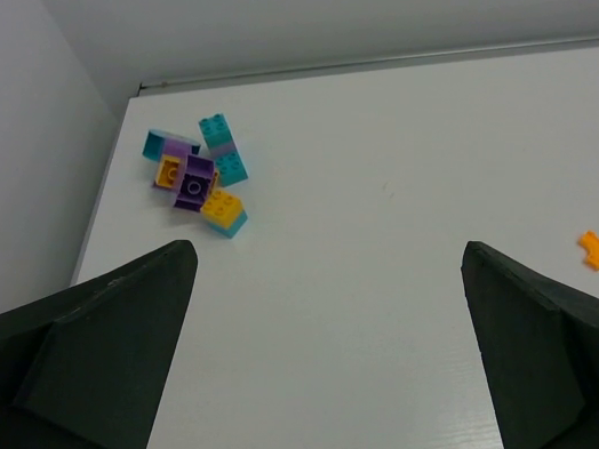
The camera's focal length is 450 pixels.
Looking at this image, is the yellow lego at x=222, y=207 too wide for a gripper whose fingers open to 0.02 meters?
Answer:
Yep.
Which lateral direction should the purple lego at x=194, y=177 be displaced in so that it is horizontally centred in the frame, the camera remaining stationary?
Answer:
Right.
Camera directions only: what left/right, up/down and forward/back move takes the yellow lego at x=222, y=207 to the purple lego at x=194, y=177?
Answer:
0.032 meters to the left, 0.032 meters up, 0.007 meters forward.
